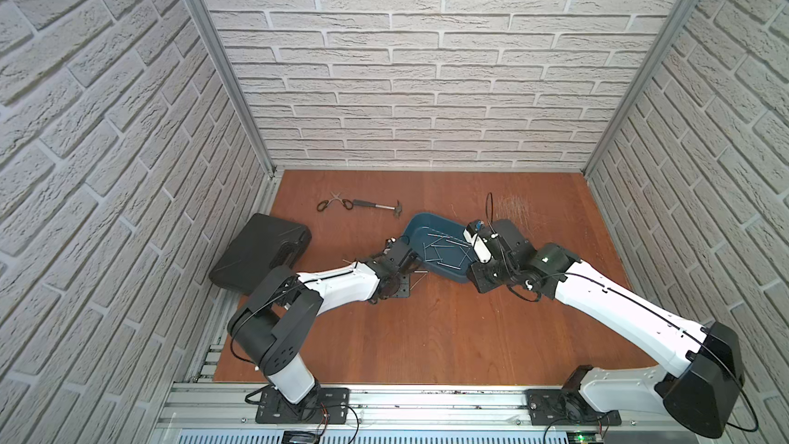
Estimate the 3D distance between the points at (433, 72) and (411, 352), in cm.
77.3
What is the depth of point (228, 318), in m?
0.900
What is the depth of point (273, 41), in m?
0.905
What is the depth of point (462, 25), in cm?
87.5
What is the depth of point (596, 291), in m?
0.496
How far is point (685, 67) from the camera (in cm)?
83.0
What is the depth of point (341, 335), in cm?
86.2
